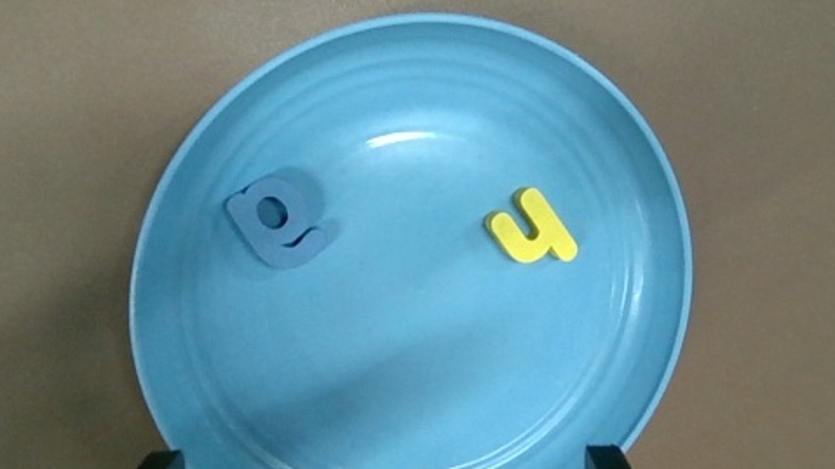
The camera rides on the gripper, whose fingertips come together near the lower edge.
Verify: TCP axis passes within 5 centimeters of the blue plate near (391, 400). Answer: Yes
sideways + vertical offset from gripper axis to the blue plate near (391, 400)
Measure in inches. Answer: left by 0.1, down by 0.8
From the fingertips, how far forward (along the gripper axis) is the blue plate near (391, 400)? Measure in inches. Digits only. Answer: 3.5
